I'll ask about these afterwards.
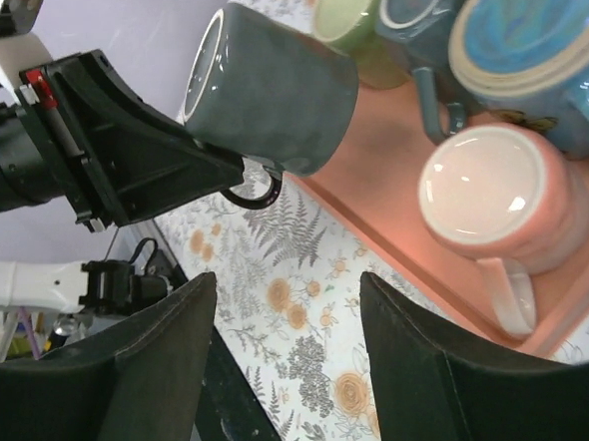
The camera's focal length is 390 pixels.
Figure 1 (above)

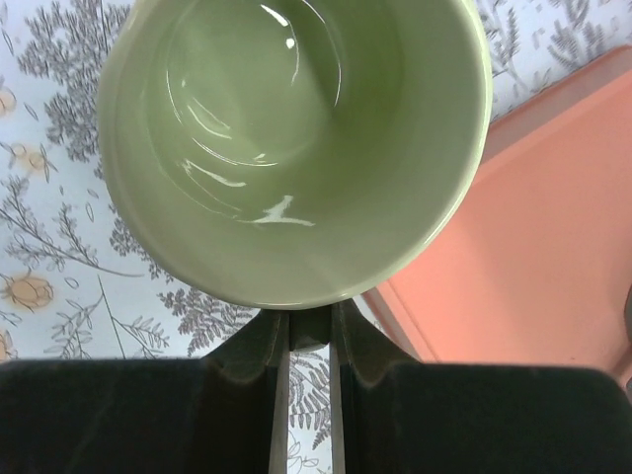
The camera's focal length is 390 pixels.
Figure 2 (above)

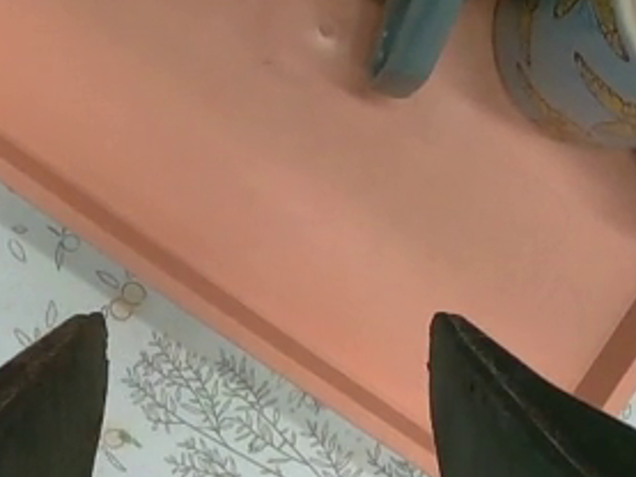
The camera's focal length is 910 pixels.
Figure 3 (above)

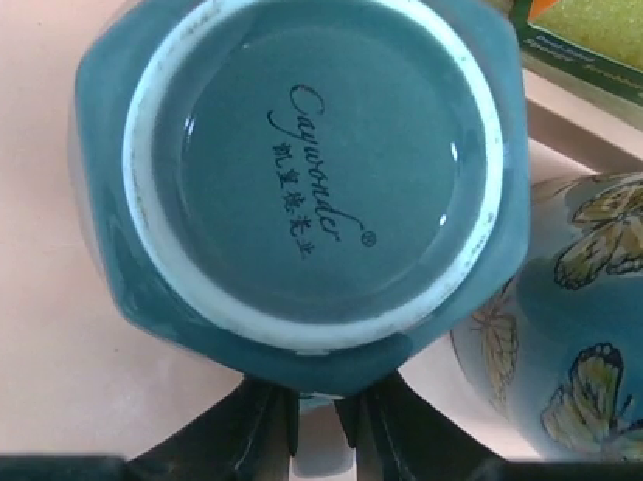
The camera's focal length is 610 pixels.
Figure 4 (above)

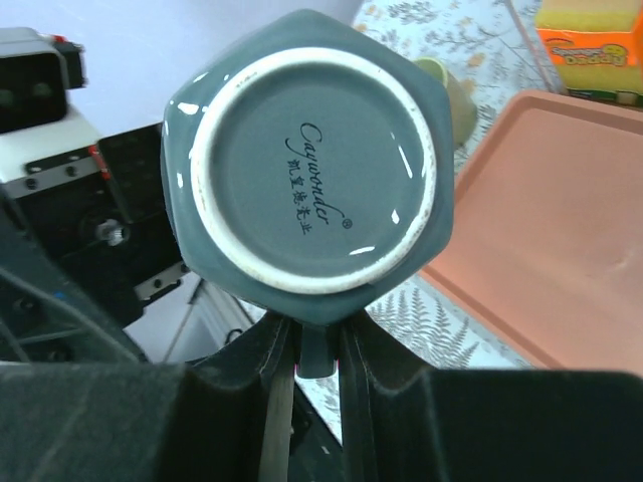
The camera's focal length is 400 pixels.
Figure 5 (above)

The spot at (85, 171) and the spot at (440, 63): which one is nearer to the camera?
The nearer one is the spot at (85, 171).
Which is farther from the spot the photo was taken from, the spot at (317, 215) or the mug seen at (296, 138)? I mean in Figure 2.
It's the mug seen at (296, 138).
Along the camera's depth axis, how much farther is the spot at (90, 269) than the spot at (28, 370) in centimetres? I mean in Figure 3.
By about 23.8 centimetres.
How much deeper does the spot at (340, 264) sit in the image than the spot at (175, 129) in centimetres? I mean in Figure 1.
My estimate is 16.8 centimetres.
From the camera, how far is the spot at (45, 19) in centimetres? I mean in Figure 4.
Close to 17.7 centimetres.
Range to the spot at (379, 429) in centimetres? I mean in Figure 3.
Around 33.4 centimetres.
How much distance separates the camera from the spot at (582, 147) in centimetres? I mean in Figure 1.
That's 25.1 centimetres.
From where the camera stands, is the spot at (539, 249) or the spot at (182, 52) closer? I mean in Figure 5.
Going with the spot at (539, 249).
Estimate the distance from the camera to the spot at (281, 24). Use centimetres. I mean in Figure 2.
The camera is 14.7 centimetres from the spot at (281, 24).
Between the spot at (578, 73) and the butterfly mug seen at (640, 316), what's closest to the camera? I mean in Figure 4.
The butterfly mug seen at (640, 316) is closer to the camera.
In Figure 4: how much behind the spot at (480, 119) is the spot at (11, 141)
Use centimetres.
Estimated 9.1 centimetres.
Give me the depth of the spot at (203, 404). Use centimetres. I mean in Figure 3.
Estimated at 36.0 centimetres.
